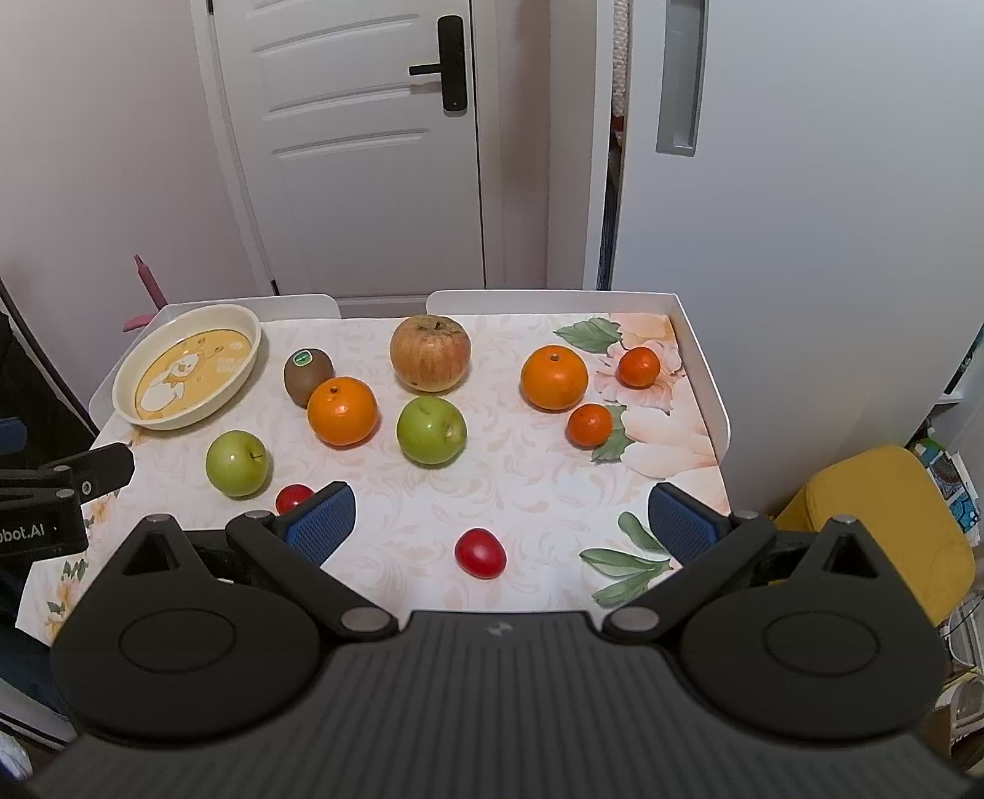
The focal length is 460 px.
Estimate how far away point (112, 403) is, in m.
0.396
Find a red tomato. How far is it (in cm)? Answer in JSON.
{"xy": [480, 553], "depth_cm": 28.4}
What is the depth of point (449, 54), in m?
0.962
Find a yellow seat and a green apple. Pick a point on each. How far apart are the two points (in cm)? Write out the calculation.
Yellow seat: pixel (883, 487), depth ≈ 64.4 cm
Green apple: pixel (432, 431), depth ≈ 33.7 cm
Difference across the image ≈ 82.4 cm
Depth difference = 64.4 - 33.7 = 30.7 cm
Straight-line distance = √(difference across the image² + depth difference²) = √(82.4² + 30.7²) = 87.9 cm
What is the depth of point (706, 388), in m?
0.377
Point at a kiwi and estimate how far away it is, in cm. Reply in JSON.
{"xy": [309, 367], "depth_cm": 40.2}
